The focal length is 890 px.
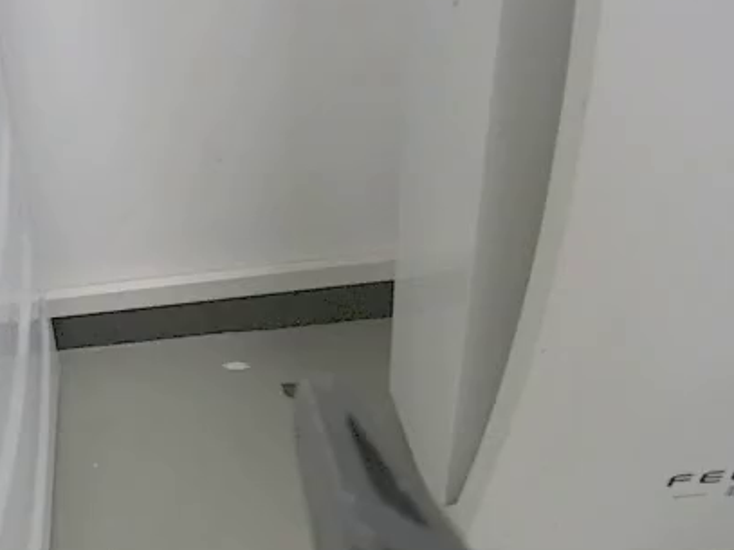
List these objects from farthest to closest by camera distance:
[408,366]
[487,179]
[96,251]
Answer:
[96,251] > [408,366] > [487,179]

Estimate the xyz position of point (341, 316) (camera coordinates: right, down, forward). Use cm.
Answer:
(-2.7, 4.1, 92.7)

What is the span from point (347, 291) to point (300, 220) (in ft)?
0.302

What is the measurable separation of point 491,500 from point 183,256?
389 mm

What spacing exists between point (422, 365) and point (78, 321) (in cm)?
38.2

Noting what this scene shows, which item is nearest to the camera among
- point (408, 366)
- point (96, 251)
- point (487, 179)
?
point (487, 179)

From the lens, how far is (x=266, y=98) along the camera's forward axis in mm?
786

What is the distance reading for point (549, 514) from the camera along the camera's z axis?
24.54 inches

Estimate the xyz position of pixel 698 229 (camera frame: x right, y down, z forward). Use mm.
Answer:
(157, -21, 504)

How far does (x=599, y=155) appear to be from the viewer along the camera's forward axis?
0.468 m

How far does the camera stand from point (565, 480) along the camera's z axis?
0.603 metres

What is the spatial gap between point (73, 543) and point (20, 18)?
433mm

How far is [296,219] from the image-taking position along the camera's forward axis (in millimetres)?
855

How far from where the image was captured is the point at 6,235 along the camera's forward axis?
62.0 centimetres

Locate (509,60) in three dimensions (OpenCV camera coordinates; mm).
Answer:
(65, -104, 484)

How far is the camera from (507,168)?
0.516m

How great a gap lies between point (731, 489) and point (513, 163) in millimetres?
276

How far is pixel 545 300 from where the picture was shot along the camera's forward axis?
20.24 inches

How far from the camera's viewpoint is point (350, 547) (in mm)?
90

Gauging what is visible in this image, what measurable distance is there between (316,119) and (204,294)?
0.661 feet

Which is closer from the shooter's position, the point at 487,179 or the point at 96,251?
the point at 487,179
